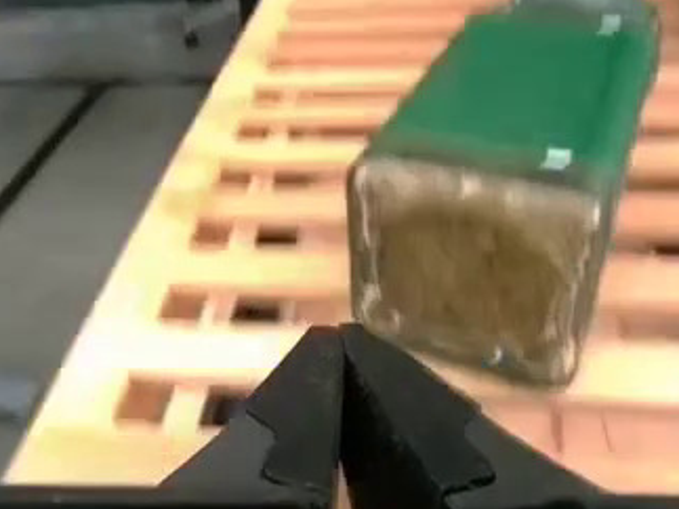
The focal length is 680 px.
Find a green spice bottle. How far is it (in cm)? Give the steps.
Pixel: (484, 179)
Edges: (383, 128), (619, 191)
Size in the image = sqrt((619 - 383)^2 + (191 - 128)^2) = 244 px
Actual size ≈ 4.3 cm
Depth = focal length * actual size / size in the image = 680 * 4.3 / 244 = 12.0 cm
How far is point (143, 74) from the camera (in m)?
2.751
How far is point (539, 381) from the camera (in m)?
0.126
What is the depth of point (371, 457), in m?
0.086
